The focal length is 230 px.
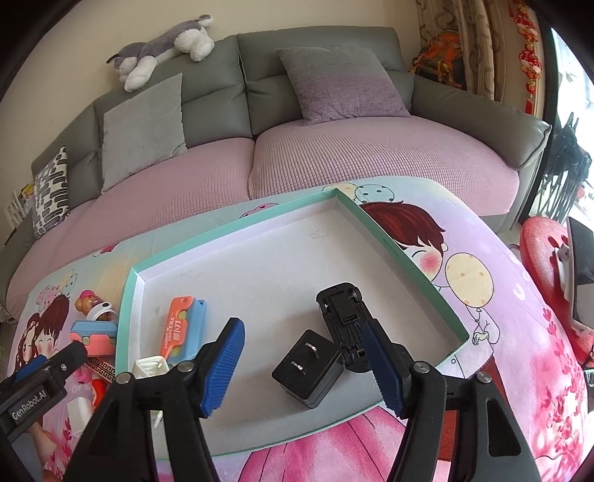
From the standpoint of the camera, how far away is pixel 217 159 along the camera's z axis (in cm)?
55.2

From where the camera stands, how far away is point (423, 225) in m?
0.24

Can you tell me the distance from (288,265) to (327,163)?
273 millimetres

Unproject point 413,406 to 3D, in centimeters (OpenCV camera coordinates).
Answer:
(3.8, 4.8, 5.9)

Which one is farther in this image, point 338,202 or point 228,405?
point 338,202

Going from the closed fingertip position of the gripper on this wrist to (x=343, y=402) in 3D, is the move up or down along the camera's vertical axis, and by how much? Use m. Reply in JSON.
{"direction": "down", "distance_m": 0.066}

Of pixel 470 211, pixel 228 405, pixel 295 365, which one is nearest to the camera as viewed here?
pixel 295 365

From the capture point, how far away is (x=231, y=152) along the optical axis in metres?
0.60

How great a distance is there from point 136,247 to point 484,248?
50.6cm

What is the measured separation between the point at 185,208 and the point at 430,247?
41.8 centimetres

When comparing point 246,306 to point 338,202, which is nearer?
point 246,306

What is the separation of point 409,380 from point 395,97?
0.90 metres

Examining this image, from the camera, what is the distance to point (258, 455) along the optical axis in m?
0.12

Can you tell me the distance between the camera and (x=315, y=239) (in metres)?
0.26

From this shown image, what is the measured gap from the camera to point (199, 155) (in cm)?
60.6

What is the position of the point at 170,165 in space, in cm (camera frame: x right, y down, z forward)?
(-40.5, -30.2, 58.1)

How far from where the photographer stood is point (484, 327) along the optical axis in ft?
0.49

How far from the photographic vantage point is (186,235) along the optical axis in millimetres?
308

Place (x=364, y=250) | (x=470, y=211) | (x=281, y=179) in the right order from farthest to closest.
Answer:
(x=281, y=179)
(x=470, y=211)
(x=364, y=250)

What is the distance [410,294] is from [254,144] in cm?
77.3

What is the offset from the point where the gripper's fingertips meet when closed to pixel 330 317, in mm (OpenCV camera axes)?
(21, 4, 36)

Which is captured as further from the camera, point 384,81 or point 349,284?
point 384,81

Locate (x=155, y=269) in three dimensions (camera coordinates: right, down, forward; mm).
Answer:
(-186, 9, 250)

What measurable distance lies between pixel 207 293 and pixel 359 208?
0.19m

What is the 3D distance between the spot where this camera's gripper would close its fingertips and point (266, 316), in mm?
80

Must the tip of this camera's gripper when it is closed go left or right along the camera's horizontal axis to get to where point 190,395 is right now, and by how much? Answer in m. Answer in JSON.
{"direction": "left", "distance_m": 0.039}

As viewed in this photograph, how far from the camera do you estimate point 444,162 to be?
409 millimetres
